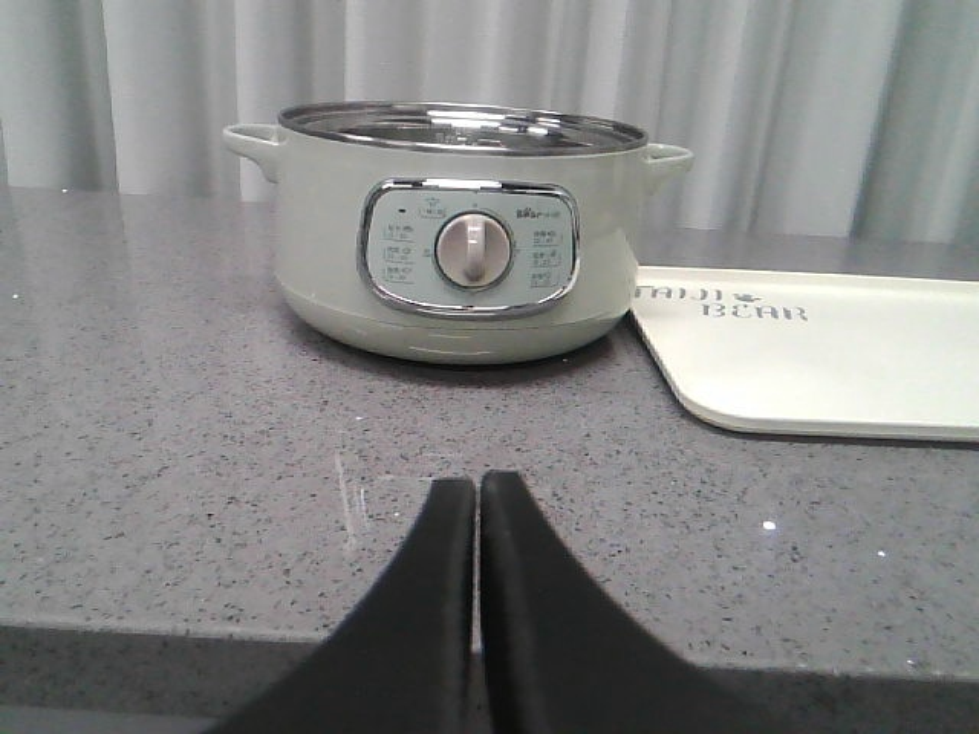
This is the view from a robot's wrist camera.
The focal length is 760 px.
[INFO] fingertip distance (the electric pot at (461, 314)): 28.6cm
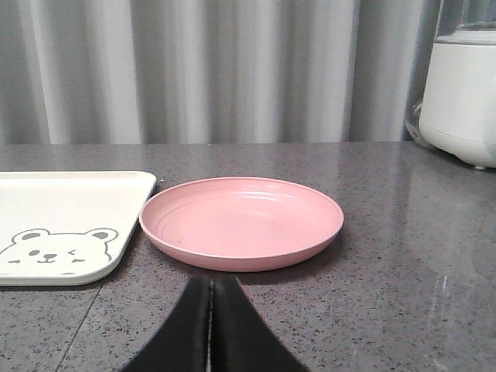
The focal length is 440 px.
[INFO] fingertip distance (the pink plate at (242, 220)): 33.6cm
